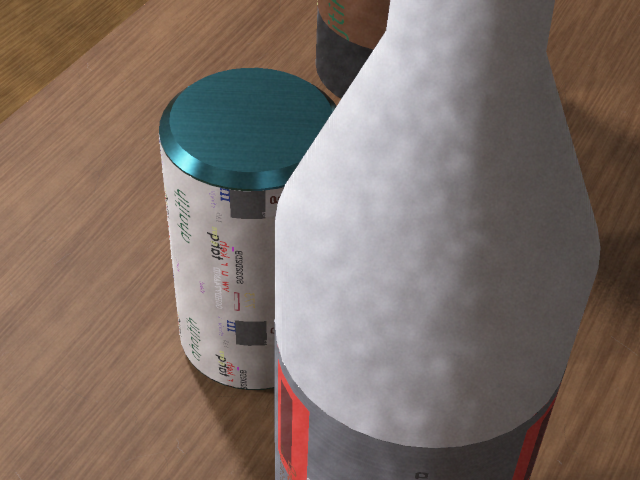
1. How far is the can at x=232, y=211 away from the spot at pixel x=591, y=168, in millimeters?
251 millimetres
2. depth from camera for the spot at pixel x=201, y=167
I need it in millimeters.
354 millimetres
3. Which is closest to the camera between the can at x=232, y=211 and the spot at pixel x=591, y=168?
the can at x=232, y=211
